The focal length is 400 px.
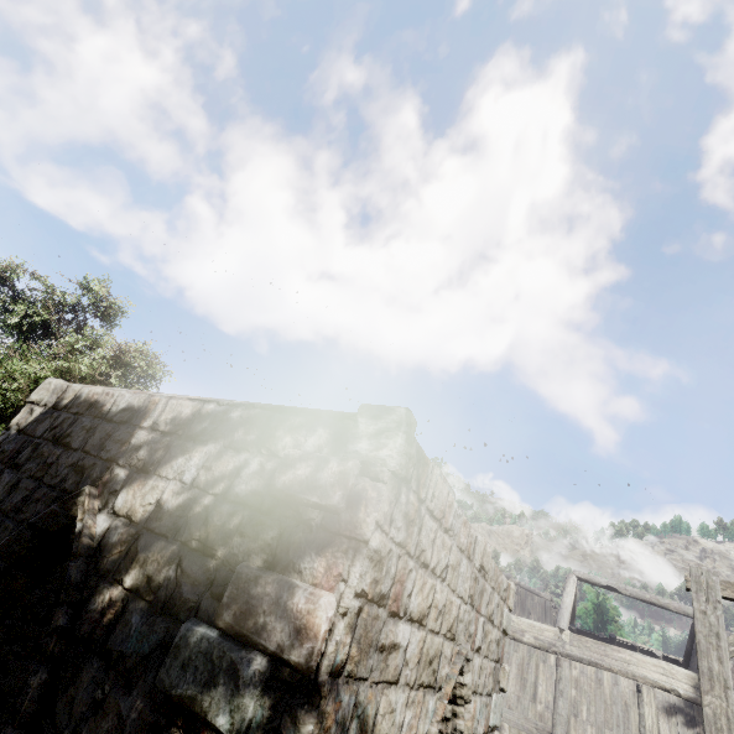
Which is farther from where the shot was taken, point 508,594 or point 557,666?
point 557,666

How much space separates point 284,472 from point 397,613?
4.42 ft

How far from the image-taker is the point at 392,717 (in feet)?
9.76

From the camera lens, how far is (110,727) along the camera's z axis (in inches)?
97.3

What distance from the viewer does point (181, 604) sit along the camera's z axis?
279 centimetres

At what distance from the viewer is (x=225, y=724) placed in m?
2.17

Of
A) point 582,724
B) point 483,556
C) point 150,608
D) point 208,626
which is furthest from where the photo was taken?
point 582,724

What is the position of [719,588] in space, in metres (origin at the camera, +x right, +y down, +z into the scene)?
(4.33, 2.74, 5.01)

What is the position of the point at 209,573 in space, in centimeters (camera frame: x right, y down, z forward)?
(-113, 149, 285)

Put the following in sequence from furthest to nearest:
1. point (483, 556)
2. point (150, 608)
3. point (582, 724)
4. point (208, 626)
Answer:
point (582, 724) > point (483, 556) > point (150, 608) > point (208, 626)

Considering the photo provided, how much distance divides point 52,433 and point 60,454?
555 millimetres

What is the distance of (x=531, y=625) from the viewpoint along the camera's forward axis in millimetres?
15449

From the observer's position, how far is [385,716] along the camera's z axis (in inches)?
113

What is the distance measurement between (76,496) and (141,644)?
5.99 ft

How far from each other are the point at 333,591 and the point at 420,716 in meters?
2.01

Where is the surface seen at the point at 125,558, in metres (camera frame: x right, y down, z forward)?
(-1.97, 1.58, 3.24)

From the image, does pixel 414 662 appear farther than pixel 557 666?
No

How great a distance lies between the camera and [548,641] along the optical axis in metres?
14.9

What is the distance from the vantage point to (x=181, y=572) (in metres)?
2.95

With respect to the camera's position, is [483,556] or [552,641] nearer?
[483,556]

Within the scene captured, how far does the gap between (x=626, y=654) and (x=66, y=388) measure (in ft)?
60.1

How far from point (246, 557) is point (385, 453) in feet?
3.99

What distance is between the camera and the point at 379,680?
9.08ft
